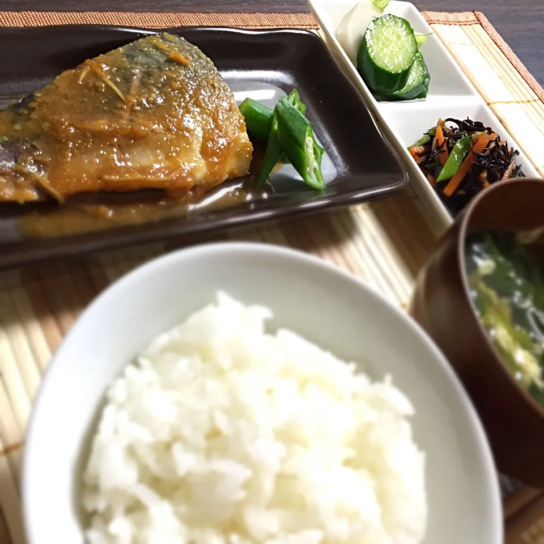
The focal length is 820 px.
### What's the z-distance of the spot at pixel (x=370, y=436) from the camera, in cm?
24.2cm

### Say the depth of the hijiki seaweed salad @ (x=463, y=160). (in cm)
37.0cm

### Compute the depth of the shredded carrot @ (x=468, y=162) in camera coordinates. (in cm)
37.0cm

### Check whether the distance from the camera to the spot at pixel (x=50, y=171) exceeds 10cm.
yes

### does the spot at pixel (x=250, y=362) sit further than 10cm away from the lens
yes

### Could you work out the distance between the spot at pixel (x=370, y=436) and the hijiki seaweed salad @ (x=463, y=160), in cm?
17.1cm

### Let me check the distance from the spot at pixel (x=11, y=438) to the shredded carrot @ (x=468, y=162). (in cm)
22.8cm

